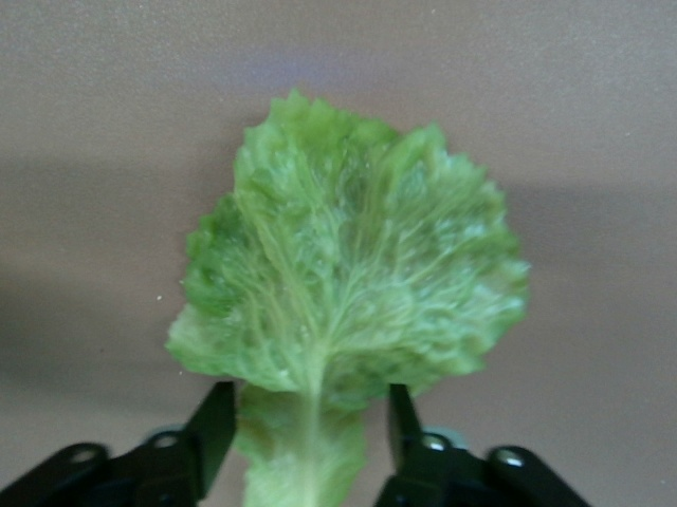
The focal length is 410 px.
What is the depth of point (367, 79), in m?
0.130
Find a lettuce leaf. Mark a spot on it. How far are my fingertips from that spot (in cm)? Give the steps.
Where the fingertips would meet: at (314, 404), depth ≈ 16.4 cm
Lettuce leaf: at (350, 290), depth ≈ 12.5 cm
Forward = object depth - fingertip depth = 12.5 - 16.4 = -3.9 cm
Right of the fingertips ≈ 1.4 cm
Down from the fingertips ≈ -4.9 cm
Distance = sqrt(forward^2 + right^2 + down^2) = sqrt((-3.9)^2 + 1.4^2 + (-4.9)^2) = 6.4 cm
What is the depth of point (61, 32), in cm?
12.3
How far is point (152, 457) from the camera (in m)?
0.107
